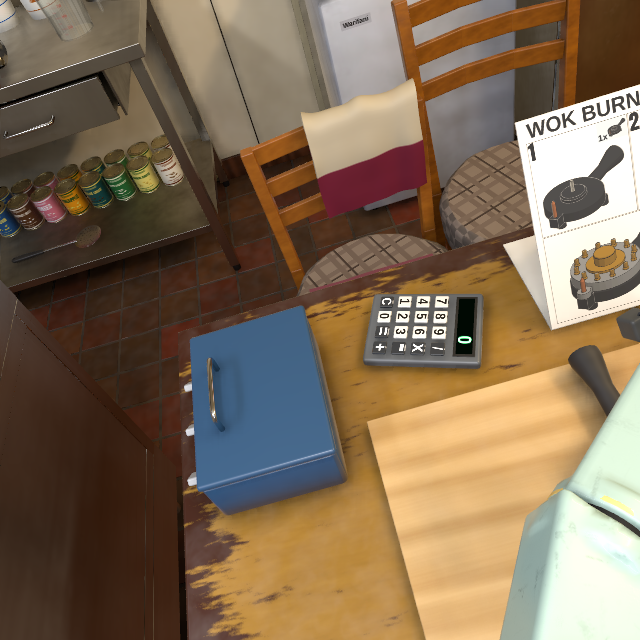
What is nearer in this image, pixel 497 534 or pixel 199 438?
pixel 497 534

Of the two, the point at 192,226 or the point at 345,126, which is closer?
the point at 345,126

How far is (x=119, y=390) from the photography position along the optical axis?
2.008m

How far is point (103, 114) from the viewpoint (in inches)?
66.24

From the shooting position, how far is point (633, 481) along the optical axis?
0.320 meters

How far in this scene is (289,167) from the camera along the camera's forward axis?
257.1 cm

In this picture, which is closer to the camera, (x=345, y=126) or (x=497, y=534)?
(x=497, y=534)

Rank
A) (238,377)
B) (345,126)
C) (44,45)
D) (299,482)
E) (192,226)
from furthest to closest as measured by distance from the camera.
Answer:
(192,226), (44,45), (345,126), (238,377), (299,482)

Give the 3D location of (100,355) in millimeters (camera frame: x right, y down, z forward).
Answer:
(-778, 126, 2131)

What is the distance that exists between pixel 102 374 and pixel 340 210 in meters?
1.121

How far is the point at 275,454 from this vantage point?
2.466 feet

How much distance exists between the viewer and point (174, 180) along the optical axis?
2.241 m

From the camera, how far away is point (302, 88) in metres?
2.383

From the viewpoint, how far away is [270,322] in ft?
2.925

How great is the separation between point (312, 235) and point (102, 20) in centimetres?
97.2

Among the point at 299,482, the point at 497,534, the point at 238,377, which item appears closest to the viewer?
the point at 497,534

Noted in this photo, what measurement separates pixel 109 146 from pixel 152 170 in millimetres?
327

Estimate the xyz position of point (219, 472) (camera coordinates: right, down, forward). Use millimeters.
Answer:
(-126, 191, 754)

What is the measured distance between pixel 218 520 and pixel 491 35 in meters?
1.199

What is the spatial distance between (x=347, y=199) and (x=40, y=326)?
0.712 meters

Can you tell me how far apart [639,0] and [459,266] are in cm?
110.6

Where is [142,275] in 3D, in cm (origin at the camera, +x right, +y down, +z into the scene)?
(-69.5, -17.4, 235.3)

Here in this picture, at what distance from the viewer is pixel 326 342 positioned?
0.969 metres
